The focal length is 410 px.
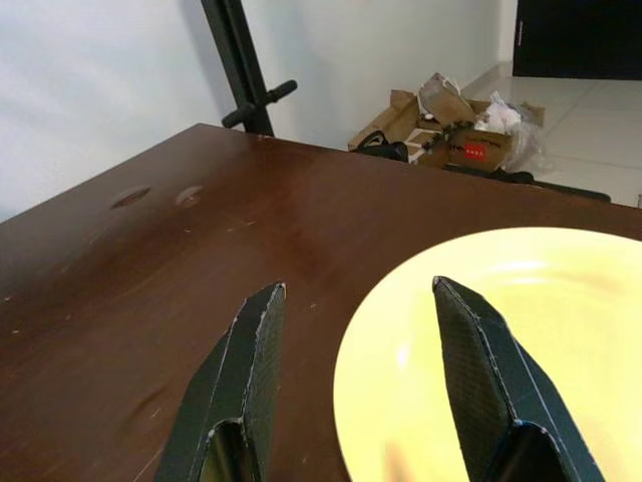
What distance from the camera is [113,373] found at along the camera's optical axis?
233 millimetres

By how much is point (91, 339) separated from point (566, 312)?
27.9cm

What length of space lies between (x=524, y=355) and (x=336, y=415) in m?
0.110

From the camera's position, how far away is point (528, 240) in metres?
0.226

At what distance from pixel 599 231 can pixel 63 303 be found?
36.6cm

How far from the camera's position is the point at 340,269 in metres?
0.261

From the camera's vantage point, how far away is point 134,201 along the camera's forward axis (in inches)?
16.45

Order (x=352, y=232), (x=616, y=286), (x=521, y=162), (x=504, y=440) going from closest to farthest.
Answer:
(x=504, y=440), (x=616, y=286), (x=352, y=232), (x=521, y=162)

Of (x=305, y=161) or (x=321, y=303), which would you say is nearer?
(x=321, y=303)

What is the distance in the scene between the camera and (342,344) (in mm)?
197

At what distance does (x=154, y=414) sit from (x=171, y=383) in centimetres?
1.8

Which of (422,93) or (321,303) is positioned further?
(422,93)

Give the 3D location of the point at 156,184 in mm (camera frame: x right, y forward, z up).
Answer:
(-184, 440, 58)

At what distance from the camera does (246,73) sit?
2.853 ft

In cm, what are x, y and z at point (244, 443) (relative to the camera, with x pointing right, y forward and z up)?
(-1.4, 6.6, -3.4)

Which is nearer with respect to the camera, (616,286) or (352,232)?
(616,286)

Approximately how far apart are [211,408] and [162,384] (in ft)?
0.574

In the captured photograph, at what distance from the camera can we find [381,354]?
7.67 inches

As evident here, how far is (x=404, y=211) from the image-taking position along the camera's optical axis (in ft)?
0.984

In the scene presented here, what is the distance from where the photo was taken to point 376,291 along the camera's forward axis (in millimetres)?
220

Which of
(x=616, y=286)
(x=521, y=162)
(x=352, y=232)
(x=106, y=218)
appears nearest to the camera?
(x=616, y=286)

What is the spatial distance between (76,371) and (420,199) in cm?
25.6

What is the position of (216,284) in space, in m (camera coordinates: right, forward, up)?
(-0.076, 0.278, -0.032)
